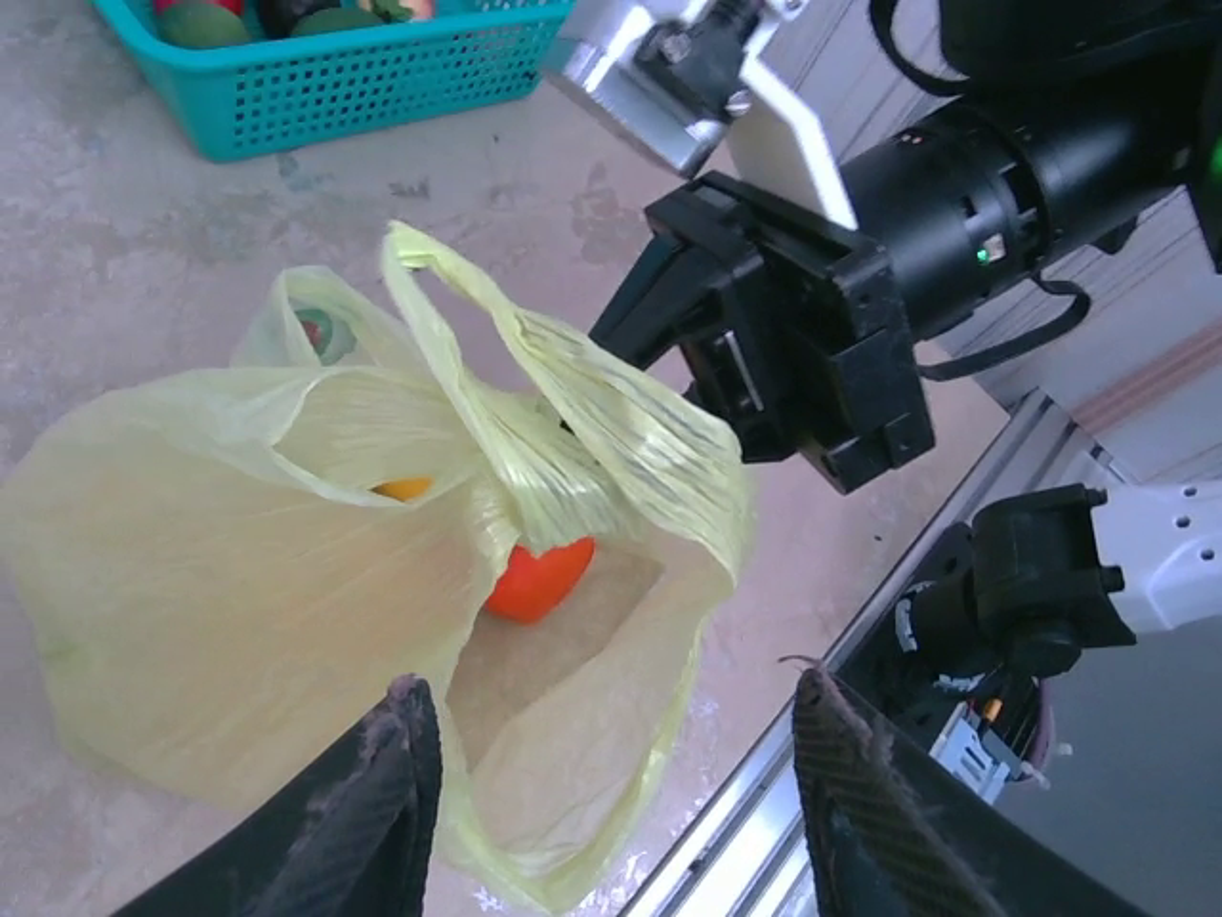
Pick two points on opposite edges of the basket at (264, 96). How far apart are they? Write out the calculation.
Actual span: about 29.0 cm
Edge pixels: (147, 81), (537, 81)
Span in the image = 537 - 147 = 390 px
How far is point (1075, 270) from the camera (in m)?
0.618
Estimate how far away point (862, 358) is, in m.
0.176
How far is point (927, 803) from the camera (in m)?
0.066
